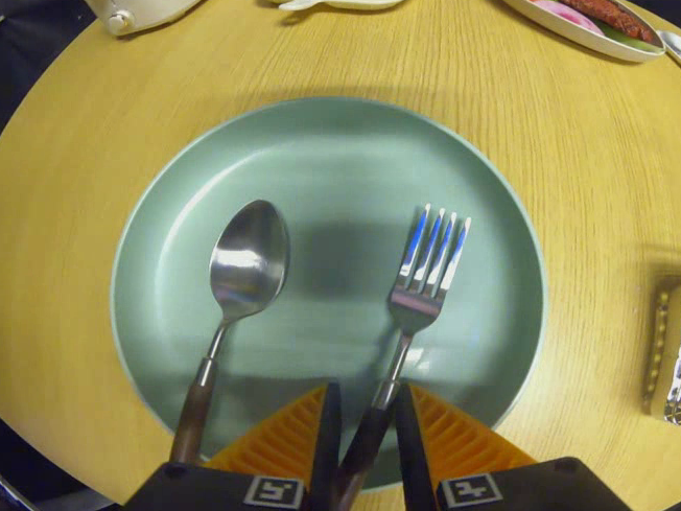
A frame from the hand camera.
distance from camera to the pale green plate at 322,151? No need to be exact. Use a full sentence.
Relative to the camera, the pale green plate at 322,151 sits at a depth of 17 cm.
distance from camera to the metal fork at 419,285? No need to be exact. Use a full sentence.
Relative to the camera, the metal fork at 419,285 sits at a depth of 15 cm.
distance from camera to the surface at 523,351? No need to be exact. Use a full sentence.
Relative to the camera, the surface at 523,351 sits at a depth of 12 cm.
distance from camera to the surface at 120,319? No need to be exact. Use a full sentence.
Relative to the camera, the surface at 120,319 sits at a depth of 14 cm.
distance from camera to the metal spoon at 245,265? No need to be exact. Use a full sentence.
Relative to the camera, the metal spoon at 245,265 sits at a depth of 16 cm.
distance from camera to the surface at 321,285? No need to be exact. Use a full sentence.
Relative to the camera, the surface at 321,285 sits at a depth of 16 cm.
